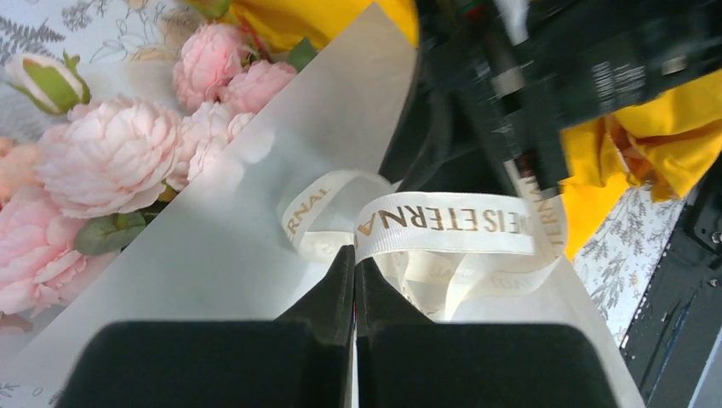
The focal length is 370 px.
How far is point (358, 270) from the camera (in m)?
0.115
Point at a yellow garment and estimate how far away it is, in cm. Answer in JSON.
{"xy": [655, 144], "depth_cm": 28.2}
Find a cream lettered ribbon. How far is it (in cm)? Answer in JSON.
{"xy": [457, 246], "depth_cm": 13.3}
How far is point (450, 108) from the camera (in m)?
0.145
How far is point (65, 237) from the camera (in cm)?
18.4
